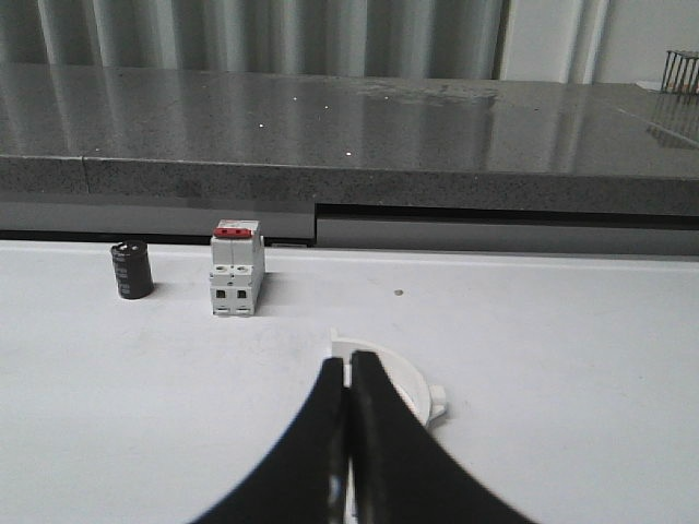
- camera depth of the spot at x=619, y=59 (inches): 43.4
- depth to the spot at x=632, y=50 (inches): 43.1
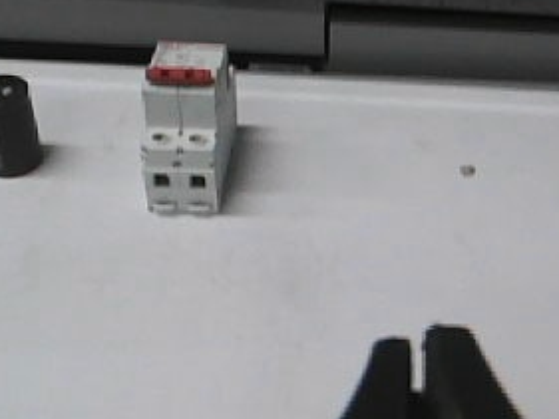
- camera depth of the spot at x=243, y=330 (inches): 17.6
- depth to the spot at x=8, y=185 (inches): 20.8
